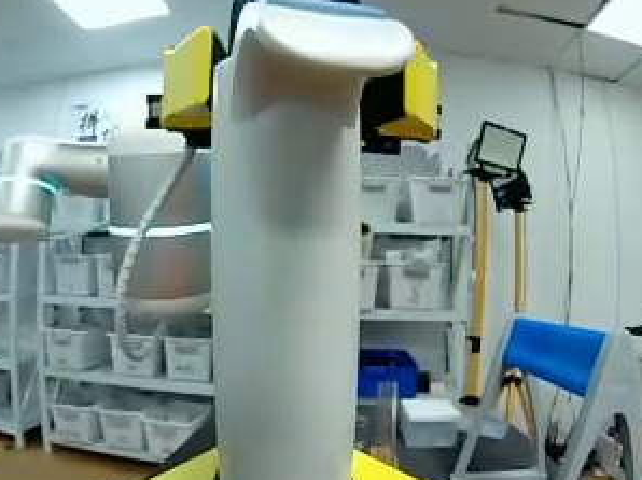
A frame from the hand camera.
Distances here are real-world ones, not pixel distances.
[request] I want to know how far the point at (x=397, y=270) is from the point at (x=606, y=9).
[reply] They're about 1.94 m apart.
[request] The point at (x=384, y=339) — depth?
[reply] About 2.68 m from the camera.
[request] Estimate the camera's range to the point at (x=391, y=259).
[reply] The point at (x=391, y=259) sits about 2.16 m away.
[request] Looking at this photo, what's the depth of the point at (x=29, y=130)?
[reply] Roughly 2.95 m from the viewpoint.
[request] Depth of the point at (x=593, y=175) from the viewer?
[reply] Maybe 2.72 m.
[request] How much farther than the point at (x=606, y=9) is the point at (x=82, y=450) from the camera?
[reply] By about 0.31 m.
[request] Work out how far the point at (x=397, y=270) is from the camera's viewpoint.
[reply] It's about 2.15 m away.
[request] Let me check the distance from the point at (x=391, y=259) to the point at (x=384, y=339).
[reply] Approximately 0.72 m.
